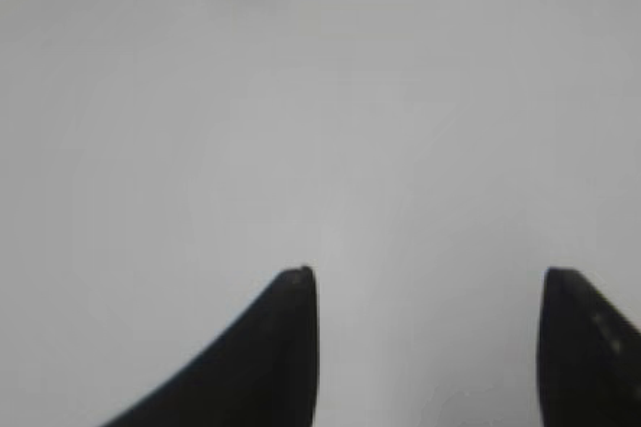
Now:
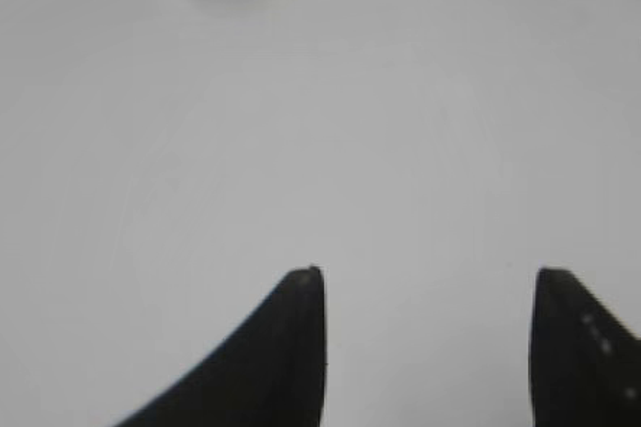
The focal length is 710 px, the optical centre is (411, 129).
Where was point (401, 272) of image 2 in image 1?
[438, 293]
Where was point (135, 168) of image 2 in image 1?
[158, 181]
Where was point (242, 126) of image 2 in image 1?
[265, 131]
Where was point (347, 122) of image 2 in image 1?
[376, 124]
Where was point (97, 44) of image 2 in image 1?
[107, 38]
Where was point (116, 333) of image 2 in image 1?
[153, 361]
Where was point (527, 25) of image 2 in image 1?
[567, 5]
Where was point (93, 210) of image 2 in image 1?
[119, 228]
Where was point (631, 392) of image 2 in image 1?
on the gripper
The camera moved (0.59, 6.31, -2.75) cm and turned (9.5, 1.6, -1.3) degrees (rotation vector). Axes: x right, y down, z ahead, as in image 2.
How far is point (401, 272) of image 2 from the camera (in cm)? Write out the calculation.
Match in image 1: (438, 293)
Lens distortion: small
With the camera's turn undone = (438, 293) rotated by (-9.5, -1.6, 1.3) degrees = (414, 423)
Shift in y = 423 - 272 = 151 px
Pixels from centre = 423 - 129 = 294 px
Depth = (focal length * move down - pixels from centre * move ahead) / shift = (710 * 6.31 - 294 * (-2.75)) / 151 = (4480.1 - (-808.5)) / 151 = 5288.6 / 151 = 35.0 cm
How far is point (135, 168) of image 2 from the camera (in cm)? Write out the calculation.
Match in image 1: (158, 181)
Lens distortion: small
With the camera's turn undone = (158, 181) rotated by (-9.5, -1.6, 1.3) degrees = (126, 297)
Shift in y = 297 - 168 = 129 px
Pixels from centre = 297 - 129 = 168 px
Depth = (focal length * move down - pixels from centre * move ahead) / shift = (710 * 6.31 - 168 * (-2.75)) / 129 = (4480.1 - (-462)) / 129 = 4942.1 / 129 = 38.3 cm
